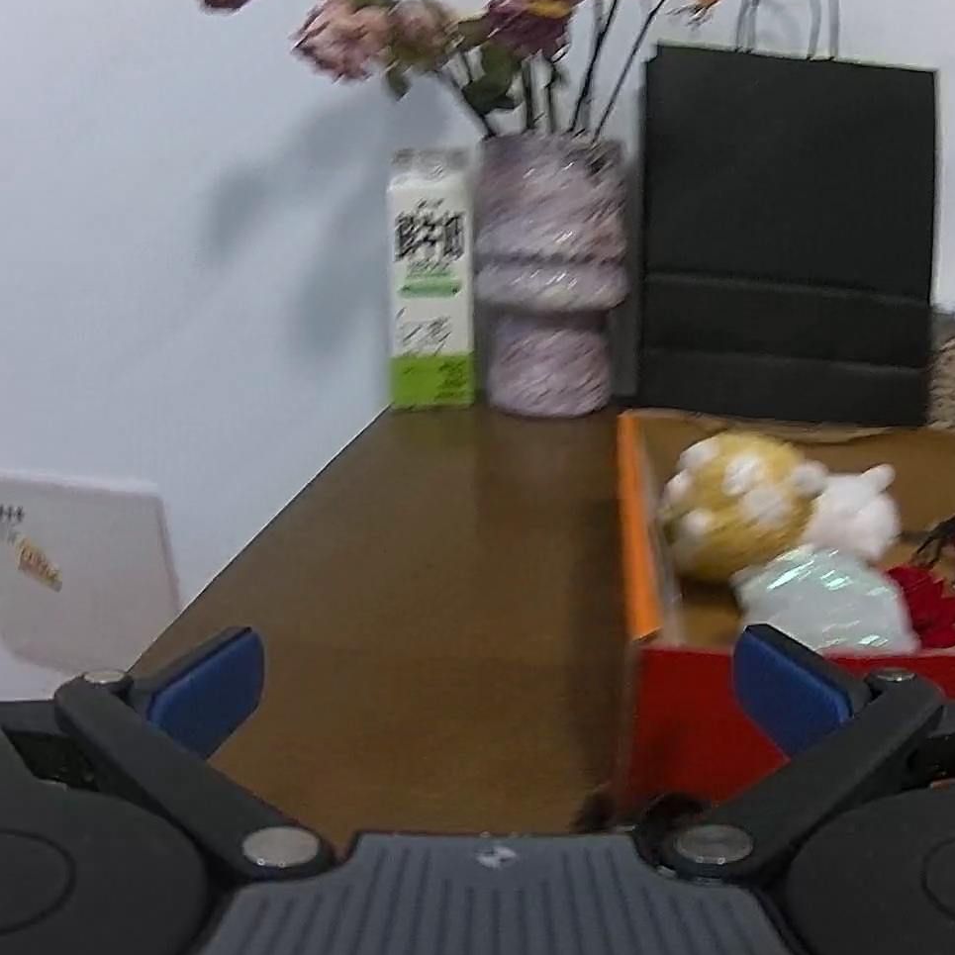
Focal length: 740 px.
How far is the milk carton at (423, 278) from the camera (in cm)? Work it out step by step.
Physical size ≈ 7.1 cm
Opposite edges: (391, 279), (471, 277)
Apparent size = √((471 - 391)² + (279 - 277)²) = 80 px
Distance = focal length · physical size / apparent size = 740 · 7.1 / 80 = 65.7 cm
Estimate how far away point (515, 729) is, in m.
0.265
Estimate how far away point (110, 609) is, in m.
0.956
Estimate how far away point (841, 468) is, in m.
0.391
